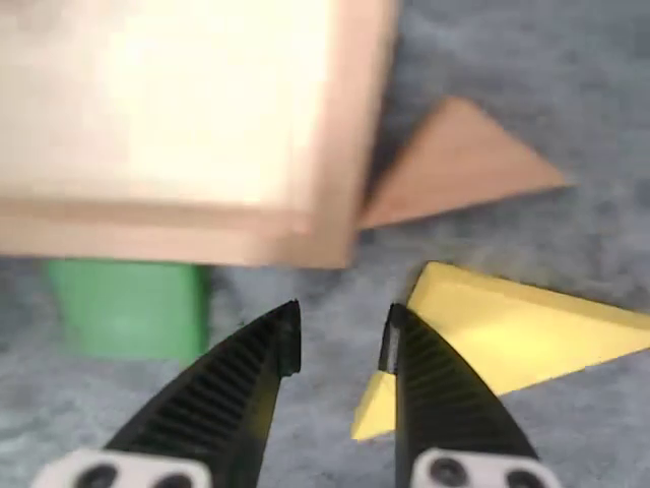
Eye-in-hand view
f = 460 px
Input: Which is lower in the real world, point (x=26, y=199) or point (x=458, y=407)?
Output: point (x=26, y=199)
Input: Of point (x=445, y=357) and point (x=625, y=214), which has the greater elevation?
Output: point (x=445, y=357)
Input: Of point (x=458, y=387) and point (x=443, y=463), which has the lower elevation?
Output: point (x=458, y=387)
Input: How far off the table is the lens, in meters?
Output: 0.097 m
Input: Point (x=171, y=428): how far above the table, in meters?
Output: 0.046 m
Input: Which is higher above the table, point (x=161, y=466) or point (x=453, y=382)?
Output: point (x=161, y=466)
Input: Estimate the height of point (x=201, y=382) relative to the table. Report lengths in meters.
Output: 0.035 m
